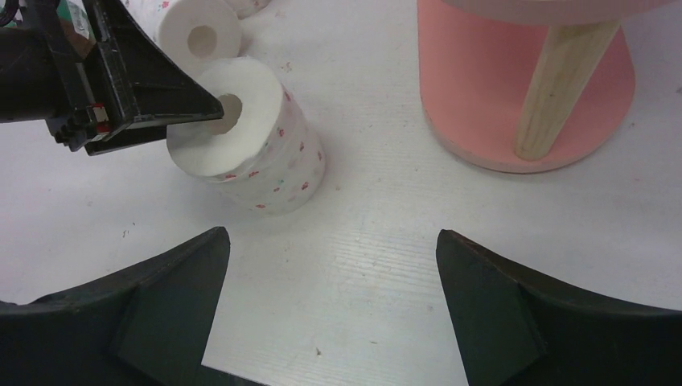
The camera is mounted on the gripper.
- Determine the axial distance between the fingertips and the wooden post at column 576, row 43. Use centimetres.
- 8.4 cm.
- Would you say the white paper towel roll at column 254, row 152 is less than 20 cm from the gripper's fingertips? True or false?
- True.
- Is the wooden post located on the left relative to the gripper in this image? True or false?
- False.
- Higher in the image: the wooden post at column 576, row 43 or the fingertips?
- The wooden post at column 576, row 43.
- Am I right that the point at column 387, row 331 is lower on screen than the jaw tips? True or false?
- True.
